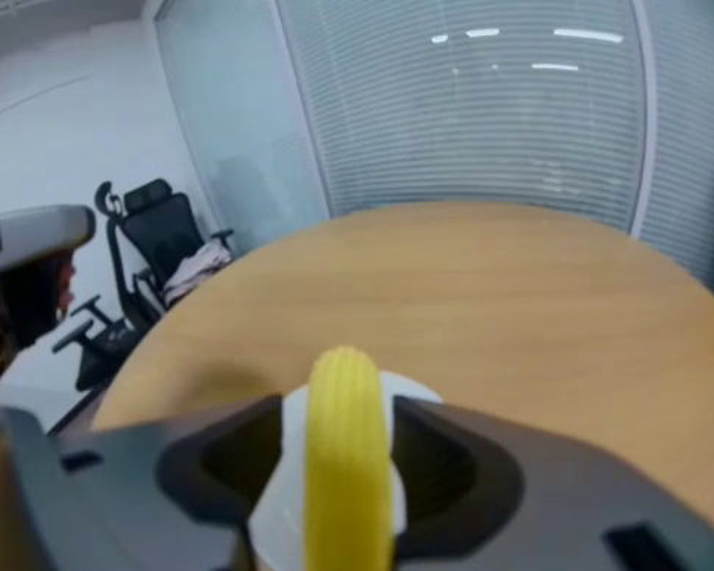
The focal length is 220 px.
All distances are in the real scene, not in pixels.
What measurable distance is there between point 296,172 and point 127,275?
1.40 m

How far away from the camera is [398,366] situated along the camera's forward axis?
0.633 ft

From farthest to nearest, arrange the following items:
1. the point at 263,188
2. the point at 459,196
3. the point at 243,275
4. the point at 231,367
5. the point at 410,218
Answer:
the point at 263,188 → the point at 459,196 → the point at 410,218 → the point at 243,275 → the point at 231,367

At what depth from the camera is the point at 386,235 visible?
0.47 metres

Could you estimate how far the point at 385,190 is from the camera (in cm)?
77.6

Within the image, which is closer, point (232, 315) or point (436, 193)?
point (232, 315)

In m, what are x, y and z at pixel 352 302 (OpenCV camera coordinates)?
(-0.006, 0.022, 0.286)

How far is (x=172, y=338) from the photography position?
26.9 cm

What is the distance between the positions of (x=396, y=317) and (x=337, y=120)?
782 millimetres

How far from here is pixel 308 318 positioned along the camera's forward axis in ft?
0.88

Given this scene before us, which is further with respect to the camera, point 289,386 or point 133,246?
point 133,246

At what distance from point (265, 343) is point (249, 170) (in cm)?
117.9

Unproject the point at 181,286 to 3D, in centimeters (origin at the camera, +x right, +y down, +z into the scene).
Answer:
(-109.1, 0.0, 114.1)

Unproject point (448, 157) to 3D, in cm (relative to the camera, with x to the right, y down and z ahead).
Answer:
(28.5, -38.8, 61.1)

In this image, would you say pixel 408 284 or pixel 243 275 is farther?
pixel 243 275

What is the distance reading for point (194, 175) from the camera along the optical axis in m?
1.34

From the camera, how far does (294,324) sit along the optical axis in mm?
263

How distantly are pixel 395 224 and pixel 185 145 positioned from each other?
1.74m

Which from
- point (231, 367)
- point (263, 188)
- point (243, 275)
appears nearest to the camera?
point (231, 367)

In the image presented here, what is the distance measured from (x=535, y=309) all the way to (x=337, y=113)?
0.83 meters

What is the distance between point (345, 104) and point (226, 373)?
0.86 m

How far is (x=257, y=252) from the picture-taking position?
1.771 ft

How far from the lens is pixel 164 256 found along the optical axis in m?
1.24
